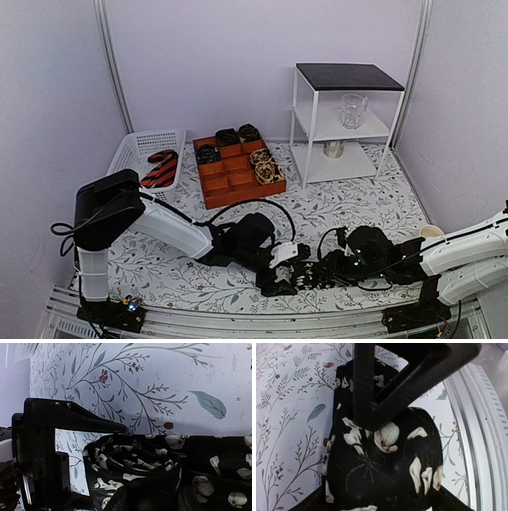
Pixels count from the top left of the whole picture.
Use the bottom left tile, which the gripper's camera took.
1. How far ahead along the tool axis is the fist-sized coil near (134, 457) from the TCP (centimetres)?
1.9 cm
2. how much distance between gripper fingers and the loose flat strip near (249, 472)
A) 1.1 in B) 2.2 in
B)
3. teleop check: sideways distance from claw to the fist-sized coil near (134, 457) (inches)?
left by 0.5 in
